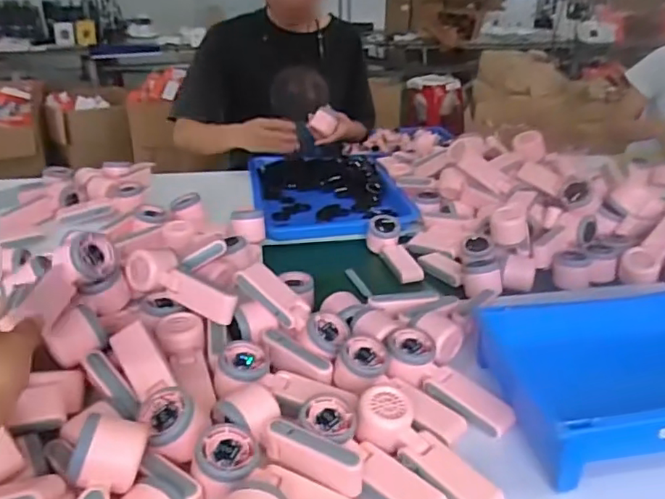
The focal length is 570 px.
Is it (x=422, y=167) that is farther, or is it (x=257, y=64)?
(x=257, y=64)

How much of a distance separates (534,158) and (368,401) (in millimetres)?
715

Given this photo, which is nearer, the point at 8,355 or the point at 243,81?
the point at 8,355

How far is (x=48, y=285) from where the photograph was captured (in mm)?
638

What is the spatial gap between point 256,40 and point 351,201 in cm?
50.1

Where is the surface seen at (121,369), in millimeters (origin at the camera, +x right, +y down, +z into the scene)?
(-222, 126, 599)

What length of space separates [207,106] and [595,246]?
92.9 cm

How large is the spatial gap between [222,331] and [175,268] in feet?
0.343

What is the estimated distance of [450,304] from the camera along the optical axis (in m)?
0.768

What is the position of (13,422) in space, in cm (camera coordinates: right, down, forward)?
(-28.6, 15.5, 51.1)

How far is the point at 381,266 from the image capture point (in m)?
1.039

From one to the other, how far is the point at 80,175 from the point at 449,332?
81.3cm

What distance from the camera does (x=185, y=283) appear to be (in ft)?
2.401

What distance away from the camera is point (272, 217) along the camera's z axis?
1.139 m

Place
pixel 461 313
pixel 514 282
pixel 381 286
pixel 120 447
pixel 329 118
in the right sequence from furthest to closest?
pixel 329 118, pixel 381 286, pixel 514 282, pixel 461 313, pixel 120 447

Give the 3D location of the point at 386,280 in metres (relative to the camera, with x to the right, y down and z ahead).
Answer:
(0.098, 0.055, 1.024)

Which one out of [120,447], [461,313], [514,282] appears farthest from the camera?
[514,282]

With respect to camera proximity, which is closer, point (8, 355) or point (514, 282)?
point (8, 355)

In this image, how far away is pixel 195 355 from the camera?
0.673m

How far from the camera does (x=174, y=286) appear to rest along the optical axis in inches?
28.72

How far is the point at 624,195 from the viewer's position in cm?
104.0

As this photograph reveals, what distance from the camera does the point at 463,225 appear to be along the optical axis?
107.2 cm

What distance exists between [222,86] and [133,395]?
3.180 feet
